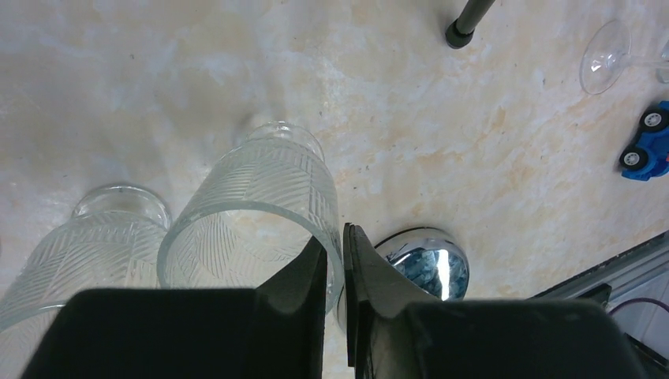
How far ahead of the fingertips is the blue toy car, measured along the gripper's pointing direction?
20.8 cm
The blue toy car is to the right of the end effector, true? True or false?
true
